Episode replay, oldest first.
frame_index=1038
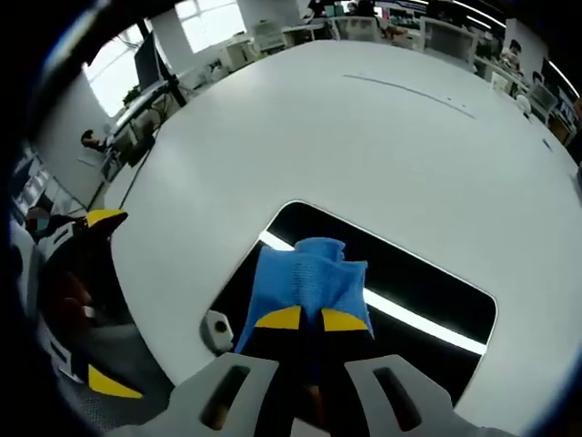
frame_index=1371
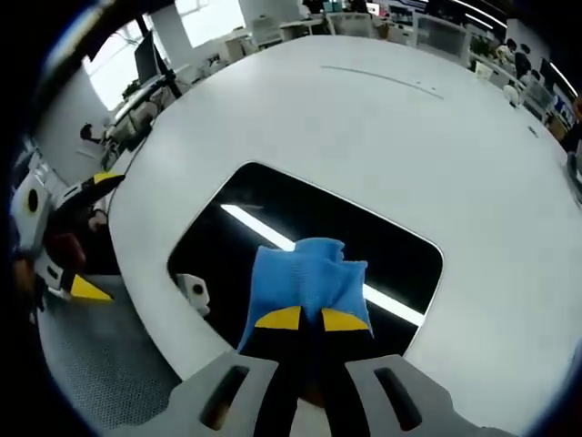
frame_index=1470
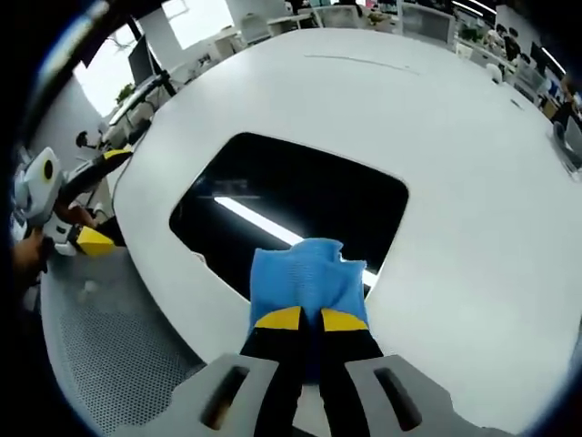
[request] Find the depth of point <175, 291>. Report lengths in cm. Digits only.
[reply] 16.0
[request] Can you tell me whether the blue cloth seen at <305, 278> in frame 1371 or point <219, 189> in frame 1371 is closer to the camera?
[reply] blue cloth seen at <305, 278> in frame 1371
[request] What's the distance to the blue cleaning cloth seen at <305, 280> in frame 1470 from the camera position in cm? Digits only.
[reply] 11.1
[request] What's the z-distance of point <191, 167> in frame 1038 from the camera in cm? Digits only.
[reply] 24.9
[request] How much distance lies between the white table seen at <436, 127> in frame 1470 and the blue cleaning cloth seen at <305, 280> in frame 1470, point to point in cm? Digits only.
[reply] 25.6
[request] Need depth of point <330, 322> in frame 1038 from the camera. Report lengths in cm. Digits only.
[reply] 8.8
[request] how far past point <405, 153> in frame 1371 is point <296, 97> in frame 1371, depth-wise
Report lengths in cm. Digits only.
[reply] 8.8
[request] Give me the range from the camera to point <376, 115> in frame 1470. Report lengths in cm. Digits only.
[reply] 21.2
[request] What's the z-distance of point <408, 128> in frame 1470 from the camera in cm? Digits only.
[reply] 19.5
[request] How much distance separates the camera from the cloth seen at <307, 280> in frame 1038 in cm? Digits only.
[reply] 11.5
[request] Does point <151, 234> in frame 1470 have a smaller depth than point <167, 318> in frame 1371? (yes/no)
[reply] No
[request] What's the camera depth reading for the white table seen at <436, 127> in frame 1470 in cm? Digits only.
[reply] 19.0
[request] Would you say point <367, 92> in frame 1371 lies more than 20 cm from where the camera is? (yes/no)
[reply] Yes
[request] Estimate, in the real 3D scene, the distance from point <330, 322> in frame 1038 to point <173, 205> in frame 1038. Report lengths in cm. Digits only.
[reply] 24.2
